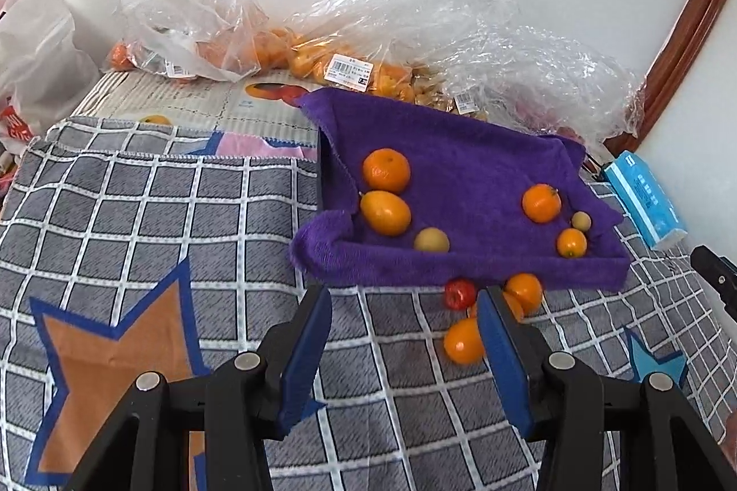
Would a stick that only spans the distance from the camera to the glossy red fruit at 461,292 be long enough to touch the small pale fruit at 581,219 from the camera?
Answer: no
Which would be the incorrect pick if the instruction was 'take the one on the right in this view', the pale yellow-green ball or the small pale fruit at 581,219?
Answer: the pale yellow-green ball
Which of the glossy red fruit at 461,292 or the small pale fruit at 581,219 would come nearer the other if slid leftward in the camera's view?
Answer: the small pale fruit
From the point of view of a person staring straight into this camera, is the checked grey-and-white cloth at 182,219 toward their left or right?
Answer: right
